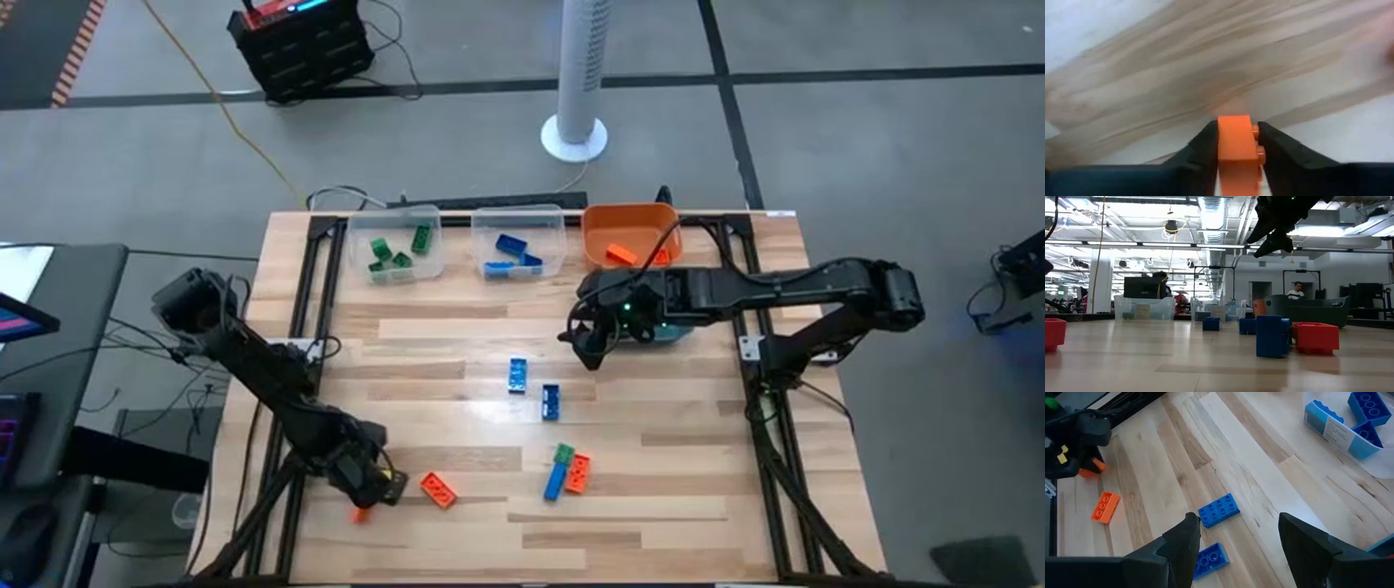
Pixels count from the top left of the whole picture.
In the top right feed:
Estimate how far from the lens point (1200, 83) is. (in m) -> About 0.094 m.
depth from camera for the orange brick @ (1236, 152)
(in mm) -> About 85 mm.
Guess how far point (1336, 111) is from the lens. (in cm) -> About 12.1 cm.
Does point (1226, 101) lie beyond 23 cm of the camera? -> No.
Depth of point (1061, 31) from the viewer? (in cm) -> About 7.1 cm.
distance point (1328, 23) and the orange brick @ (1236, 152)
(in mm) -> About 76 mm.
